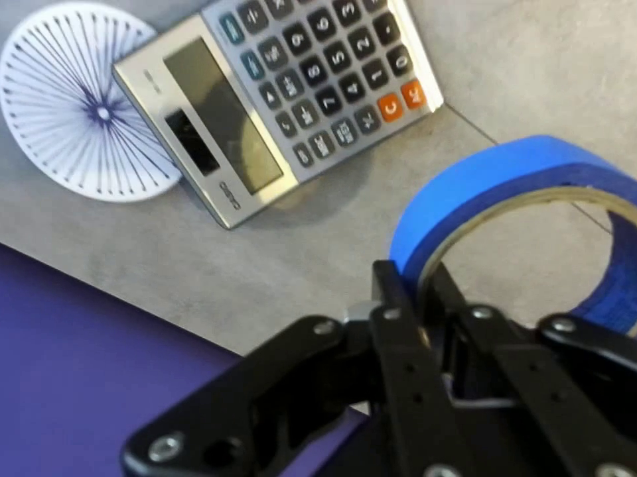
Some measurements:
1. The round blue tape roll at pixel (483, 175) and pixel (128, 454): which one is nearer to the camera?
Pixel (128, 454)
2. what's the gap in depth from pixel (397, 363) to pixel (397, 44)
145 millimeters
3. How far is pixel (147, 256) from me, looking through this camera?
308 millimeters
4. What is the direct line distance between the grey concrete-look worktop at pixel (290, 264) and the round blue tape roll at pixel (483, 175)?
193 millimeters
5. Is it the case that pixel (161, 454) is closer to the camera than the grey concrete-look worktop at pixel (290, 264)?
Yep
